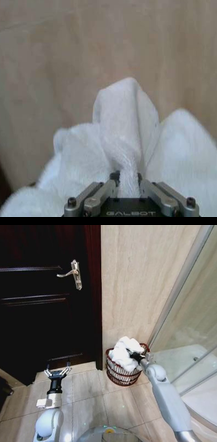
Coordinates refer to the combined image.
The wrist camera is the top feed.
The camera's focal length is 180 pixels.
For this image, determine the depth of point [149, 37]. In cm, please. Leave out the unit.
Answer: 26.8
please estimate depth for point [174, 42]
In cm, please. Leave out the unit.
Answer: 26.8
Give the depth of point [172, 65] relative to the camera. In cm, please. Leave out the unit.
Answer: 27.9
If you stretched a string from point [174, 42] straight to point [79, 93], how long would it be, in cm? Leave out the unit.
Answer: 16.0
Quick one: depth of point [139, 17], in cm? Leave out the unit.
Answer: 26.0
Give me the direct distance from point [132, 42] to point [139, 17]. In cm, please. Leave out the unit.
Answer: 2.7
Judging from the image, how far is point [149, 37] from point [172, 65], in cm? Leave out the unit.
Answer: 4.9
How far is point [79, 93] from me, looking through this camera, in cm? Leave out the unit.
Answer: 29.7
